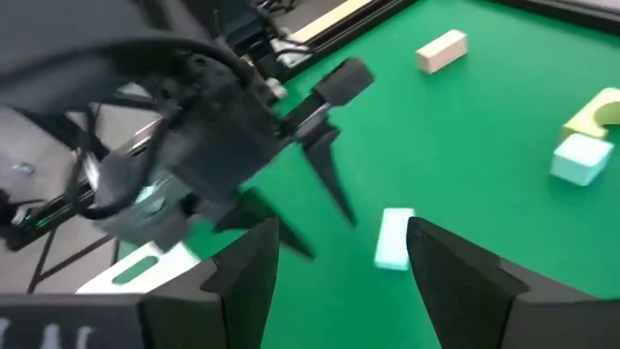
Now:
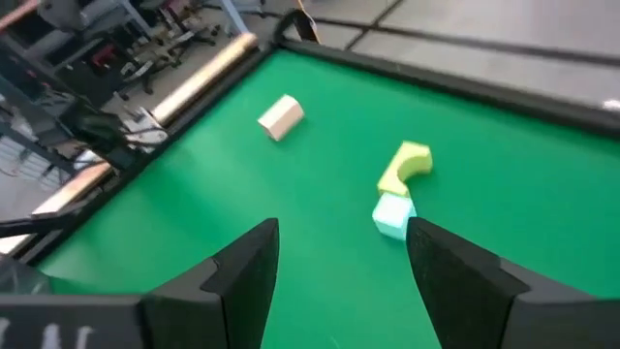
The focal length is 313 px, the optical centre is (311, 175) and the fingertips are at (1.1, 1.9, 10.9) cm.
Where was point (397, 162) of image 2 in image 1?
[596, 105]
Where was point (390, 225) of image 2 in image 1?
[578, 163]
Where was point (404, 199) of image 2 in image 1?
[601, 141]
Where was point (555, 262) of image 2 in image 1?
out of view
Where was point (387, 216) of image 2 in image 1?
[576, 155]
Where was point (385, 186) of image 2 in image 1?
[575, 127]
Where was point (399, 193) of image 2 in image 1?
[595, 135]
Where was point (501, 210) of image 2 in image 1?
out of view
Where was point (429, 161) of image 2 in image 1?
out of view
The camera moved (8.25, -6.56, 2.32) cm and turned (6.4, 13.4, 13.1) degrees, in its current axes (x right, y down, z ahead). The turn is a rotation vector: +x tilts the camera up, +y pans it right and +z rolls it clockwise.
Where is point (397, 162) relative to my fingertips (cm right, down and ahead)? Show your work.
Match in image 1: (596, 105)
Lens distortion: small
Corrected for the turn = (596, 105) rotated by (-6.4, -13.4, -13.1) degrees = (465, 104)
Parallax in x = 465 − 397 = 68 px
Pixels from centre = 465 − 311 = 154 px
Depth = (focal length × move right − pixels from centre × move ahead) ÷ parallax = (313 × 8.25 − 154 × 2.32) ÷ 68 = (2582.25 − 357.28) ÷ 68 = 2224.97 ÷ 68 = 32.7 cm
Right of the camera = (x − centre x) × depth ÷ focal length = (397 − 311) × 32.7 ÷ 313 = 9.0 cm
Down from the camera = (y − centre y) × depth ÷ focal length = (162 − 175) × 32.7 ÷ 313 = -1.4 cm
Offset = (right, down, depth) − fingertips = (9.0, -1.4, 32.7) − (1.1, 1.9, 10.9) = (7.9, -3.3, 21.8) cm
Between the fingers? no
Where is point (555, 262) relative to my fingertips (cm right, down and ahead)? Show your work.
Match in image 1: out of view, so can't triangulate
Depth ≈ 24.1 cm
Right of the camera ≈ 19.0 cm
Down from the camera ≈ 6.7 cm
Offset = (right, down, depth) − fingertips = (19.0, 6.7, 24.1) − (1.1, 1.9, 10.9) = (17.9, 4.8, 13.2) cm
Between the fingers? no
